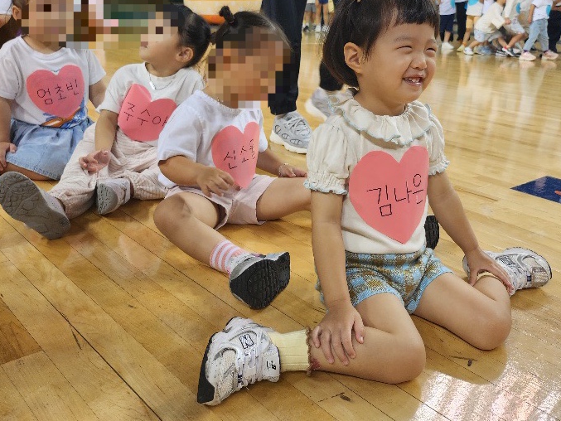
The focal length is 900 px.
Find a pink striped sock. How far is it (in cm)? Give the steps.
Location: (224, 255)
Opposite edges: (212, 267), (235, 245)
Apparent span = sqrt((235 - 212)^2 + (267 - 245)^2) = 32 px
Real span: about 5.4 cm
Depth = focal length * real span / apparent span = 900 * 5.4 / 32 = 151.9 cm
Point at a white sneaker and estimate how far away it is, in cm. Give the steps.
Location: (521, 267)
Opposite edges: (463, 256), (552, 275)
Apparent span = sqrt((552 - 463)^2 + (275 - 256)^2) = 91 px
Real span: about 15.4 cm
Depth = focal length * real span / apparent span = 900 * 15.4 / 91 = 152.3 cm
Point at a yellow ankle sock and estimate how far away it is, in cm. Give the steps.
Location: (292, 350)
Opposite edges: (284, 333), (302, 370)
Apparent span = sqrt((302 - 284)^2 + (370 - 333)^2) = 41 px
Real span: about 5.8 cm
Depth = focal length * real span / apparent span = 900 * 5.8 / 41 = 127.3 cm
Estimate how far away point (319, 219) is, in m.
1.336
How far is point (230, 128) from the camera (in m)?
1.685
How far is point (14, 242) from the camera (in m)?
1.650
